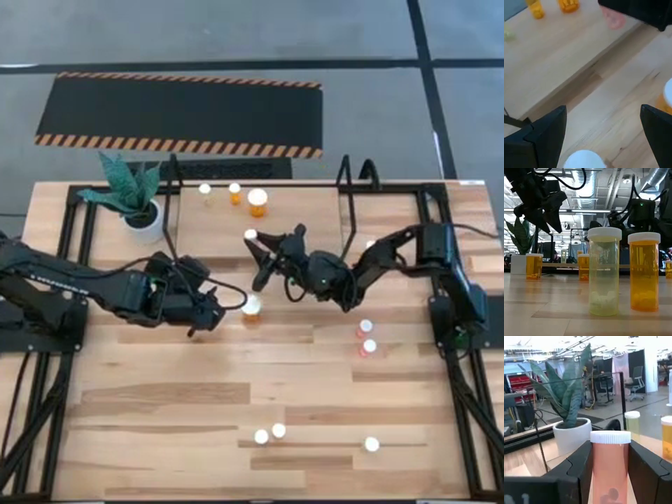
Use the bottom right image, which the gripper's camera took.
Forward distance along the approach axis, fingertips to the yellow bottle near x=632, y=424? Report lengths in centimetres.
About 15.8 cm.
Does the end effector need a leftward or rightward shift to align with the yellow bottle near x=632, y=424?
Right.
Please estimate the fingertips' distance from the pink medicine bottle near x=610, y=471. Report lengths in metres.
About 0.020 m.
